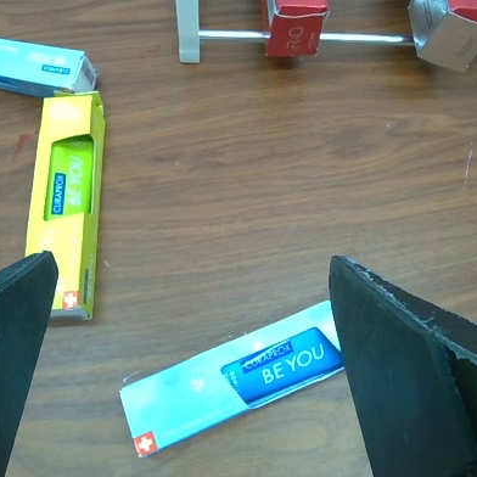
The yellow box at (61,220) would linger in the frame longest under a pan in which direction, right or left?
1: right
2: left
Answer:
2
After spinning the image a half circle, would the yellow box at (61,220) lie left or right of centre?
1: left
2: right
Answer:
2
